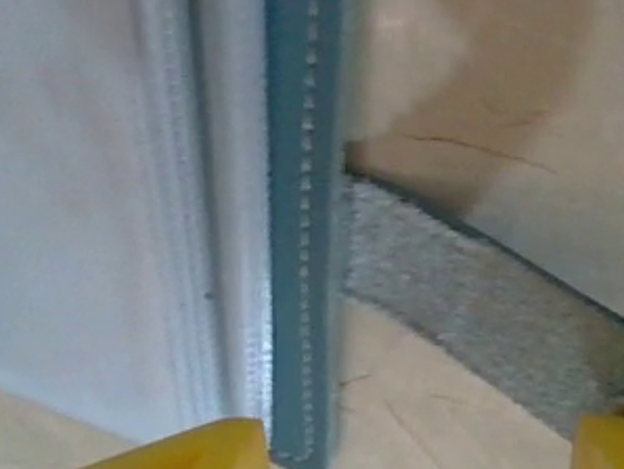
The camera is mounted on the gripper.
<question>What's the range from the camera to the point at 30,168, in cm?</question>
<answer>About 11.4 centimeters from the camera.</answer>
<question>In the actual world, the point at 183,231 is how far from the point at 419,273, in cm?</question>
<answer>It's about 3.2 centimeters.</answer>
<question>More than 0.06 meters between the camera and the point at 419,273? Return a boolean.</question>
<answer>True</answer>
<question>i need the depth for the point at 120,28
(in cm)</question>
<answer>About 9.4 centimeters.</answer>
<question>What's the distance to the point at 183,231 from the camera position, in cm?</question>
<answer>About 11.0 centimeters.</answer>
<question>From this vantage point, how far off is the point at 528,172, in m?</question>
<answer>It's 0.097 meters away.</answer>
